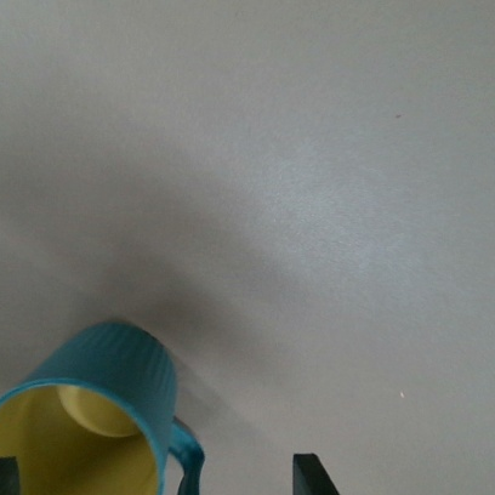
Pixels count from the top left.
1. In which direction and by how much should the end effector translate sideways to align with the cup located at x=100, y=426 in cm?
Left: 4.1 cm
2. Find the distance between the cup located at x=100, y=426 and the camera. (in cm)
28.3 cm
